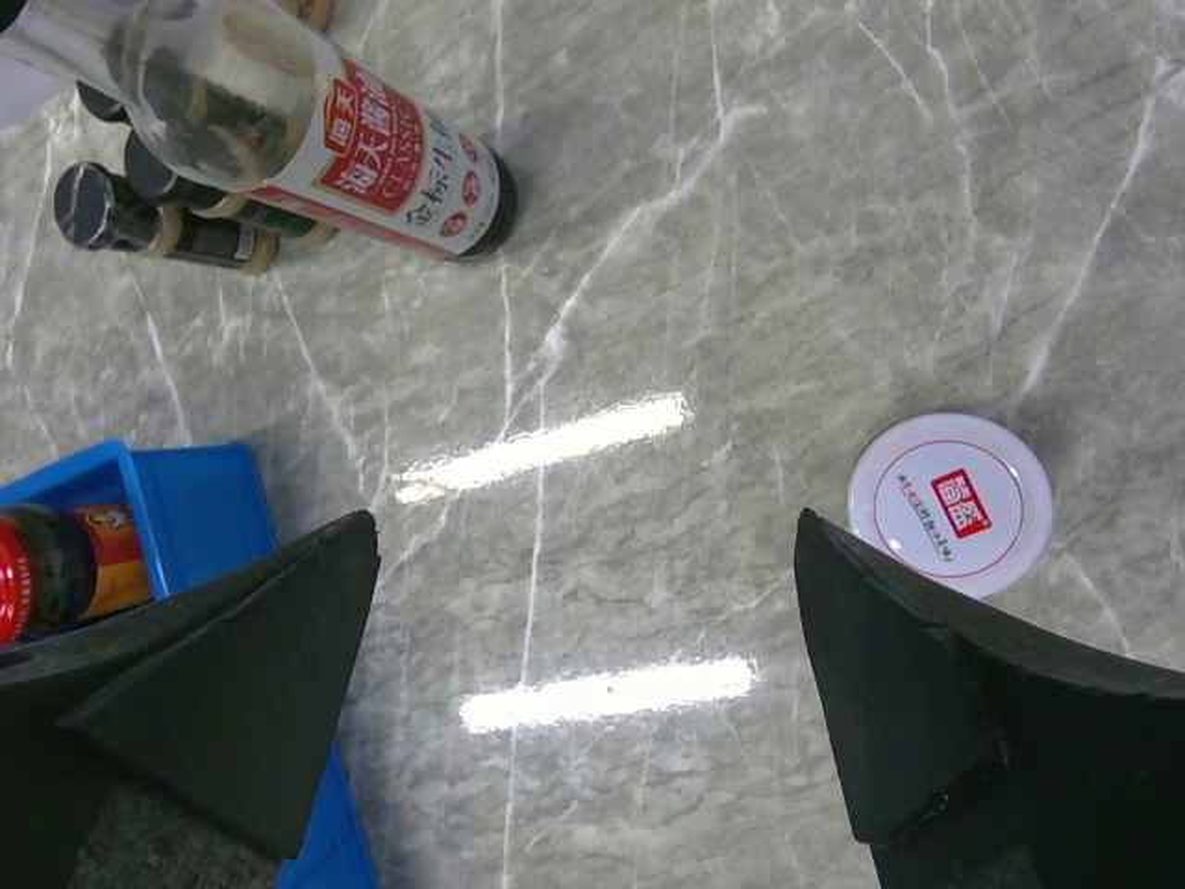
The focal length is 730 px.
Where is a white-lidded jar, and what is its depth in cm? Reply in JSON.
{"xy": [948, 491], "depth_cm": 23.3}
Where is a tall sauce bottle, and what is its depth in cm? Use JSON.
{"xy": [236, 93], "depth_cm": 22.4}
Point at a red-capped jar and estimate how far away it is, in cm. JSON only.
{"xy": [71, 563], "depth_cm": 34.6}
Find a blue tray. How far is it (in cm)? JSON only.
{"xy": [195, 499], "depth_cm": 40.1}
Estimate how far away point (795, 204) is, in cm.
33.6
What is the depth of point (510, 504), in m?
0.393
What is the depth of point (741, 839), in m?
0.359
